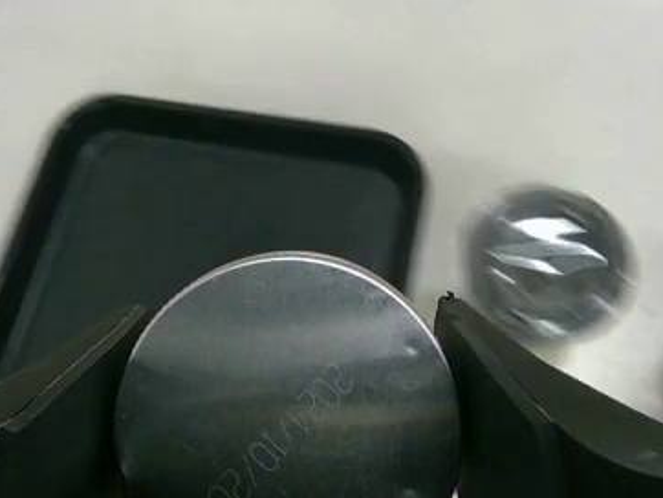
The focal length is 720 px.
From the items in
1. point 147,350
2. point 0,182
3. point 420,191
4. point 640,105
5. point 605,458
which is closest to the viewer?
point 605,458

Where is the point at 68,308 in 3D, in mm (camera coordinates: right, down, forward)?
(-158, 36, 430)

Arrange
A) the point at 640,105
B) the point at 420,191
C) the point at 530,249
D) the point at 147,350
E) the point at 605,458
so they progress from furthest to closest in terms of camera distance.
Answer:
the point at 640,105 > the point at 420,191 > the point at 530,249 > the point at 147,350 > the point at 605,458

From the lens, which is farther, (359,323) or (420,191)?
(420,191)

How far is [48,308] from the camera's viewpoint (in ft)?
1.417

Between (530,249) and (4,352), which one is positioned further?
(4,352)

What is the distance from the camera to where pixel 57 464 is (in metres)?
0.098

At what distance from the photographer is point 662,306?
39.5 centimetres

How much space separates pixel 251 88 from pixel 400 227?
140 mm

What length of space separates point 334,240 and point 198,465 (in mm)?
317

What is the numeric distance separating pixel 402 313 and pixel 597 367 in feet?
0.991

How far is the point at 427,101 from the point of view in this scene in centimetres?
45.5

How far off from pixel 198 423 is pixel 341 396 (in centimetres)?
2.3

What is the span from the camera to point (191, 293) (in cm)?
12.0

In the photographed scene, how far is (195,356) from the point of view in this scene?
0.387 ft

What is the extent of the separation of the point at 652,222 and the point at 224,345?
14.05 inches

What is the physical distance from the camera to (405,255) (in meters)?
0.406

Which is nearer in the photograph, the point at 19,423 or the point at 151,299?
the point at 19,423

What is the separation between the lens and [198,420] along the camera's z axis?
0.116m

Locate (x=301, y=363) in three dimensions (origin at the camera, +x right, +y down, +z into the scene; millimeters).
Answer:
(-5, 19, 118)

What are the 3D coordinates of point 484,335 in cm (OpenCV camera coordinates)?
(2.5, 1.4, 12.1)

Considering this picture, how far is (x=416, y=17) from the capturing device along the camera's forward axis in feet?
1.571
